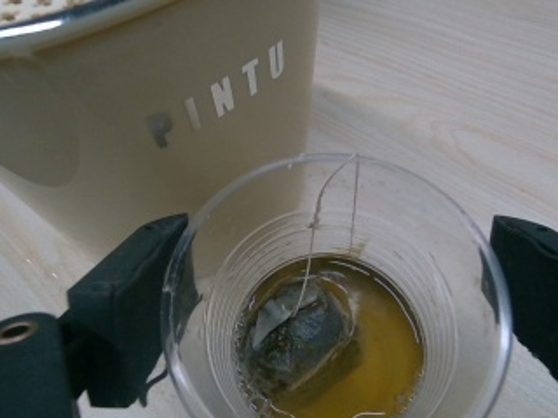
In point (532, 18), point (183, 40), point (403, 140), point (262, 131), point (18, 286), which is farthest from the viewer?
point (532, 18)

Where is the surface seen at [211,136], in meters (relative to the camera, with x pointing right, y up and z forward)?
(-0.020, 0.022, 0.118)

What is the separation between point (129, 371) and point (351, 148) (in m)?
0.182

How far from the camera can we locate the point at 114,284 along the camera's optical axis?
0.216ft

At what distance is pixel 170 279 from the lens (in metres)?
0.083

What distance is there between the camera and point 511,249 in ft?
0.272

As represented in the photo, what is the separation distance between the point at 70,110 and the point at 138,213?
50 mm

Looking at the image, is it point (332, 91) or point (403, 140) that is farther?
point (332, 91)

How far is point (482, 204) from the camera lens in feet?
0.637

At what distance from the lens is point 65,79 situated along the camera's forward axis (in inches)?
3.21

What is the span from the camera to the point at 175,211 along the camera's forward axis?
133mm

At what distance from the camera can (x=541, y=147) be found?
21.4 cm

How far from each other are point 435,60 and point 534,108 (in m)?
0.076

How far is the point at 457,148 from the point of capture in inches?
8.59

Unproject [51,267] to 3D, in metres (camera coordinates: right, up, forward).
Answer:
(-0.110, -0.028, 0.191)

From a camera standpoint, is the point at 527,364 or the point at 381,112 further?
the point at 381,112

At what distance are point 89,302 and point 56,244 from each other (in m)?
0.157
